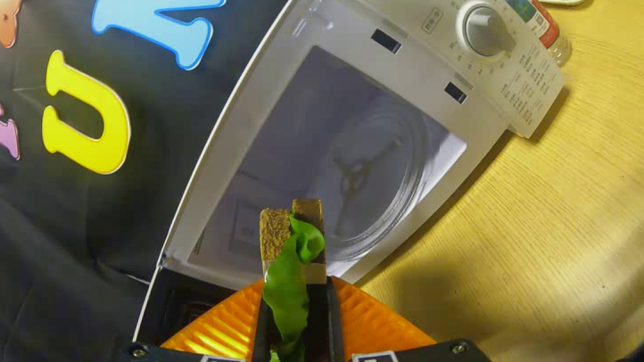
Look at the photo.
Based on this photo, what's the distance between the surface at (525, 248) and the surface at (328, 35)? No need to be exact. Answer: 232mm
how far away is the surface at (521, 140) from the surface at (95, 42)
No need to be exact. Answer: 735mm
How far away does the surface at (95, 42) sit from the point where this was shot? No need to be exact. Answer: 402mm
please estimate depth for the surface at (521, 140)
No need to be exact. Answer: 229mm
